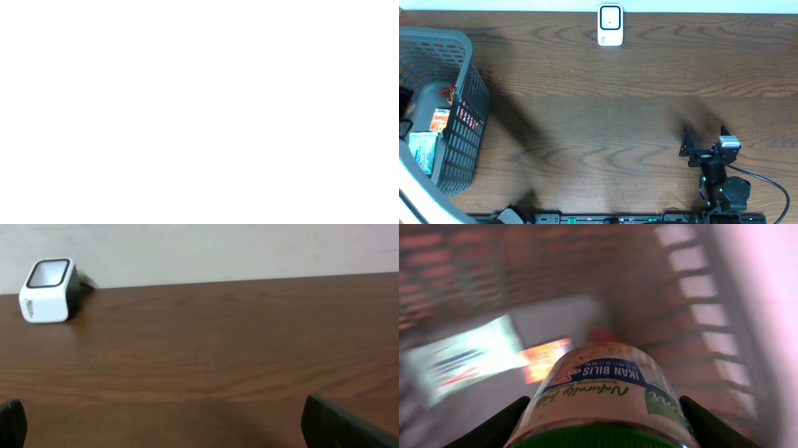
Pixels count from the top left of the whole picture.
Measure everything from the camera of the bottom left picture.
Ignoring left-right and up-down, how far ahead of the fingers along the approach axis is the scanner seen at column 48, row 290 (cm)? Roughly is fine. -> 39 cm
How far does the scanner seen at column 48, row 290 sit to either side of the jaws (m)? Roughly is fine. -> Left by 0.20 m
